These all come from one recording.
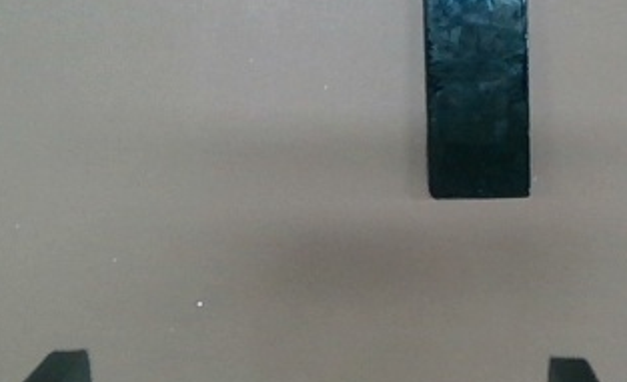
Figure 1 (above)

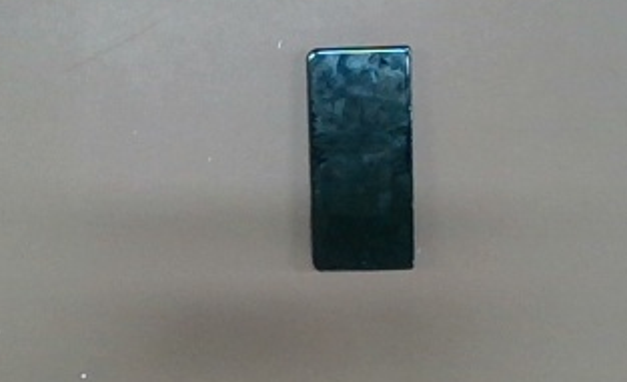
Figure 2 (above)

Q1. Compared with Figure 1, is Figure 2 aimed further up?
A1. yes

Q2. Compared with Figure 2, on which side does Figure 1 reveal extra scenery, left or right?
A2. left

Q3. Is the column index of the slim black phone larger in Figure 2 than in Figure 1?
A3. no

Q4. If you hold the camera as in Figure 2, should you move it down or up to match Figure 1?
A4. down

